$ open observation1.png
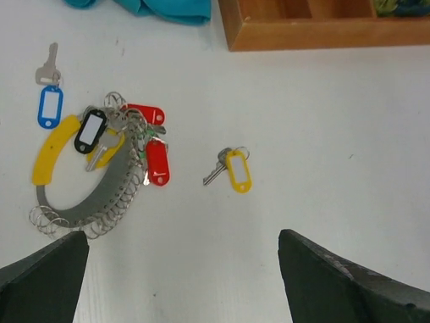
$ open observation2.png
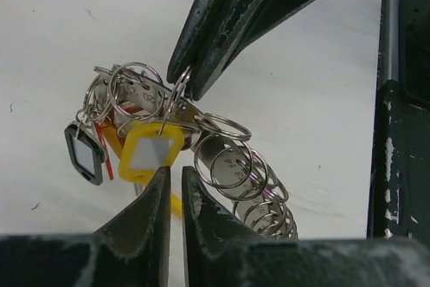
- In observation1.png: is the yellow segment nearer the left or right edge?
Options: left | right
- left
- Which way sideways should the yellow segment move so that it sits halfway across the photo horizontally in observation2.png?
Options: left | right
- right
